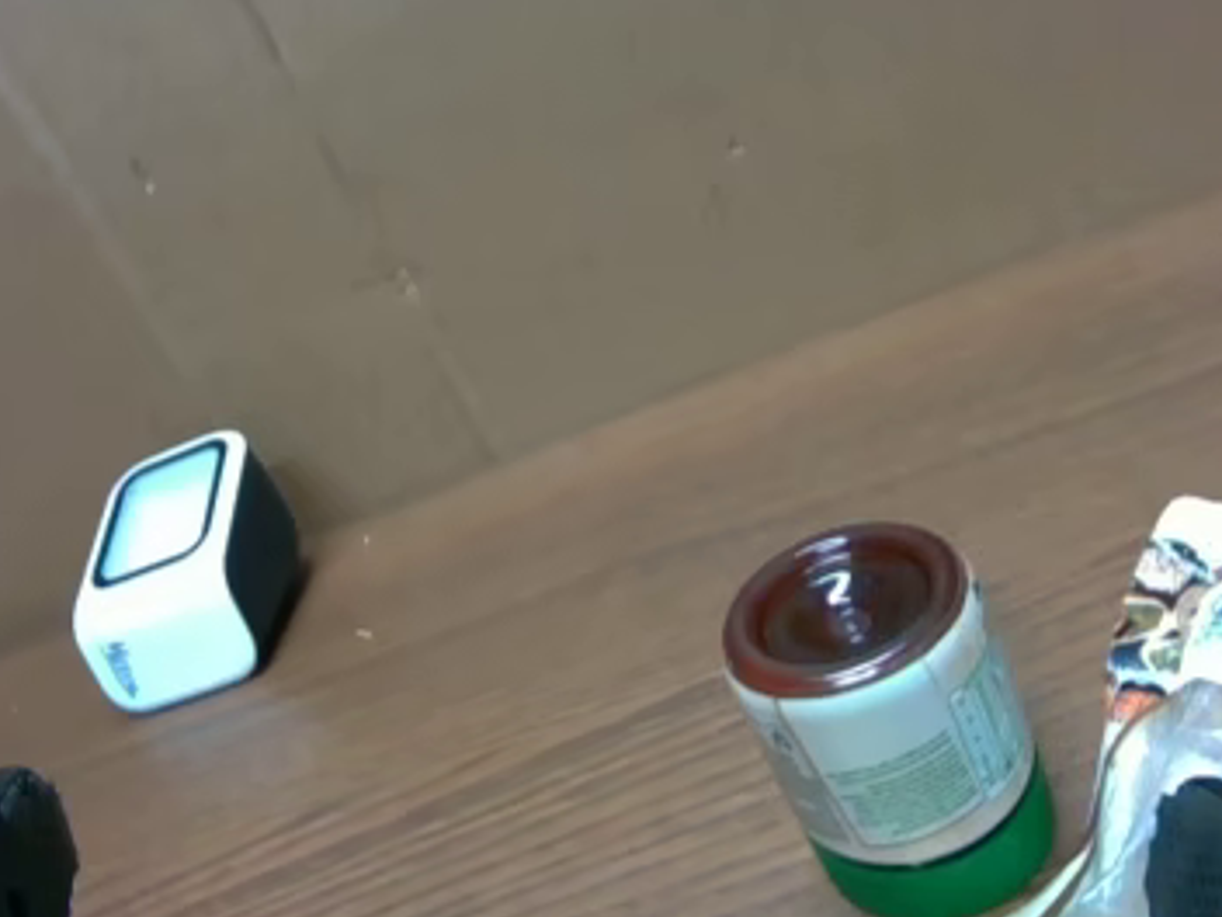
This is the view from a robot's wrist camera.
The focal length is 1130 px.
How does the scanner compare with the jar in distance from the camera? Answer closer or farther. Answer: farther
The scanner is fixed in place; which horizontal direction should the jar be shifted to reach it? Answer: left
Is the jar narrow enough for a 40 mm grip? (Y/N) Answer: N
